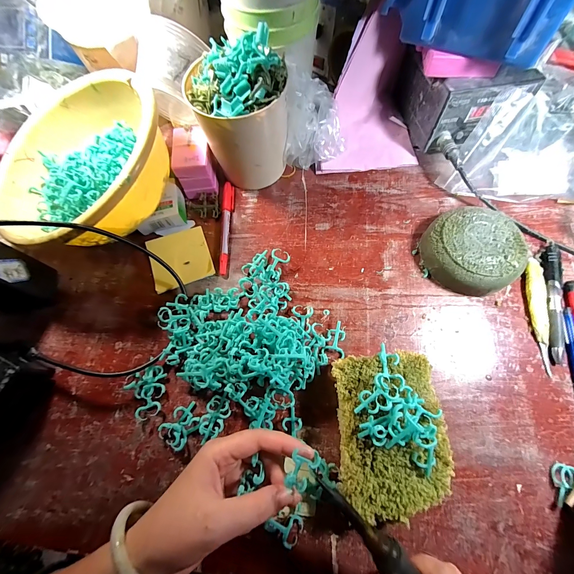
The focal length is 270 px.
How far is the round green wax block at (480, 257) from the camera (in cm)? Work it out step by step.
Opposite edges: (418, 251), (529, 251)
Real span across the view ≈ 13.1 cm
Apparent span = 529 − 418 = 111 px
Distance = focal length × real span ÷ apparent span = 270 × 13.1 ÷ 111 = 31.9 cm
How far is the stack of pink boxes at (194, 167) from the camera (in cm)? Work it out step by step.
Opposite edges: (180, 127), (199, 197)
Real span across the view ≈ 9.9 cm
Apparent span = √((199 − 180)² + (197 − 127)²) = 73 px
Distance = focal length × real span ÷ apparent span = 270 × 9.9 ÷ 73 = 36.6 cm
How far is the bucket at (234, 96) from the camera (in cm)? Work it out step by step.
Opposite edges: (260, 23), (260, 189)
Real span across the view ≈ 20.5 cm
Apparent span = 189 − 23 = 166 px
Distance = focal length × real span ÷ apparent span = 270 × 20.5 ÷ 166 = 33.3 cm
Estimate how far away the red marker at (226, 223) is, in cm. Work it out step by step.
Opposite edges: (229, 182), (223, 277)
Real span across the view ≈ 12.8 cm
Apparent span = √((229 − 223)² + (277 − 182)²) = 95 px
Distance = focal length × real span ÷ apparent span = 270 × 12.8 ÷ 95 = 36.4 cm
